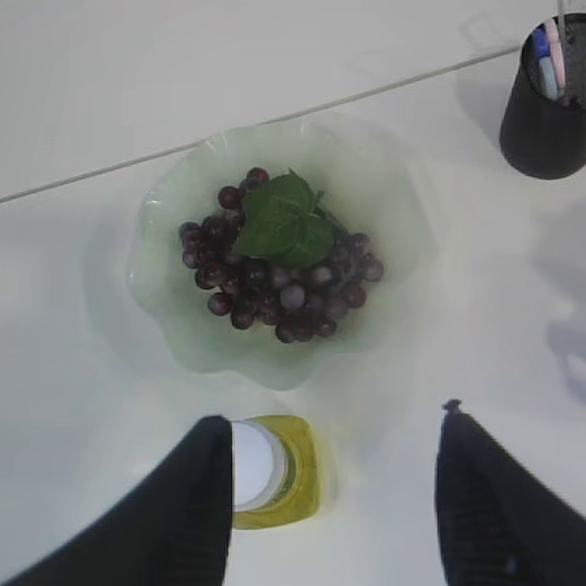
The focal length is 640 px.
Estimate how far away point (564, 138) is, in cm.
48.9
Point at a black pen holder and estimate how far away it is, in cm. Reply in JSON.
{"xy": [551, 137], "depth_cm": 49.1}
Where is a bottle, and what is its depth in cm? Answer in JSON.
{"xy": [278, 473], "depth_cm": 30.2}
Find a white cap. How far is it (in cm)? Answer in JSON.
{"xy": [259, 450], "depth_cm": 29.8}
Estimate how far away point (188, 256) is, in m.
0.505
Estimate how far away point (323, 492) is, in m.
0.483
